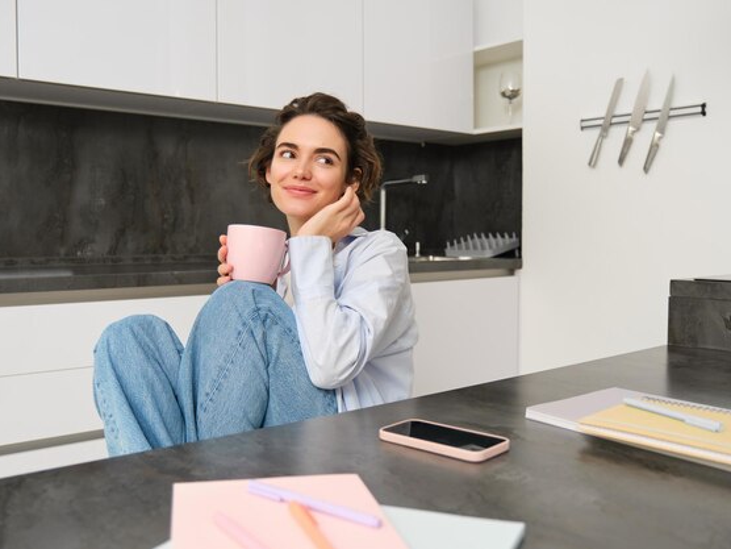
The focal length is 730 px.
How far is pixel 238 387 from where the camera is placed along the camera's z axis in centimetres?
104

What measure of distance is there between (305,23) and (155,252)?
911mm

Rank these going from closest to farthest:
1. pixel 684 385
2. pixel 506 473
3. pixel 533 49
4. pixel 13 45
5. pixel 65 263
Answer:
1. pixel 506 473
2. pixel 684 385
3. pixel 13 45
4. pixel 65 263
5. pixel 533 49

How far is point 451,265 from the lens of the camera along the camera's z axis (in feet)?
8.26

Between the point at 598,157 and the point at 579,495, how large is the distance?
2.17 metres

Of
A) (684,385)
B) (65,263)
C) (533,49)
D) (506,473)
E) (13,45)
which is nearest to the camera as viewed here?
(506,473)

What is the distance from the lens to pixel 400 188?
317 cm

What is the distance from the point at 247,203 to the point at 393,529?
2299 millimetres

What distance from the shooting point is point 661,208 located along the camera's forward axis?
2.37 meters

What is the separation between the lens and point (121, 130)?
2.37m

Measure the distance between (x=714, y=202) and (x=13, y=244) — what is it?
2.14 metres

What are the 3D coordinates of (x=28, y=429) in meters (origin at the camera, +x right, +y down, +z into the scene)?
(-0.79, 0.36, 1.70)

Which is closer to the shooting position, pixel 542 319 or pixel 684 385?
pixel 684 385

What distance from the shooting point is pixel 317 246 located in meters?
1.21

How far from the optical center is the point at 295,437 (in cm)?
68

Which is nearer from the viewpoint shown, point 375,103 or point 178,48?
point 178,48

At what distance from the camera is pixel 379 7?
2590 millimetres

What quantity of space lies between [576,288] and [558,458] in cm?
208

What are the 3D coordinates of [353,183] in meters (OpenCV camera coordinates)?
(-0.03, -0.19, 1.54)

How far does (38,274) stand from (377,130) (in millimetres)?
1494

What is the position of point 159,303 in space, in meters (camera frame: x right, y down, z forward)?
(-0.53, 0.07, 1.88)

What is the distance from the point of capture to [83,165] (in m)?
2.31

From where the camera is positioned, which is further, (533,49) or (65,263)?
(533,49)
